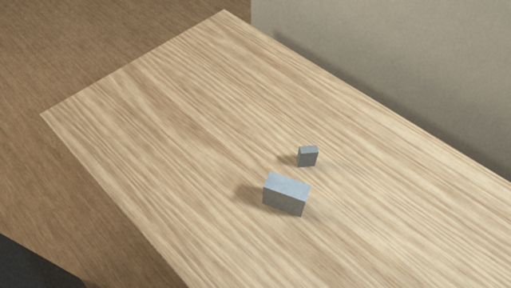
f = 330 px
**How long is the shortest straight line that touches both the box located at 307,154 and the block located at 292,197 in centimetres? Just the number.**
7

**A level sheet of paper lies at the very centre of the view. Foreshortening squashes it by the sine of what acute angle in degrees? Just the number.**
55

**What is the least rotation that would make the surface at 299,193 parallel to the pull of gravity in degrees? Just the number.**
90

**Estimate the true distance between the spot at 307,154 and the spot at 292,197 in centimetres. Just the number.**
12

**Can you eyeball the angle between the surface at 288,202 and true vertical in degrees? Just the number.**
0

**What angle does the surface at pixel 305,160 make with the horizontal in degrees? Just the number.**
90

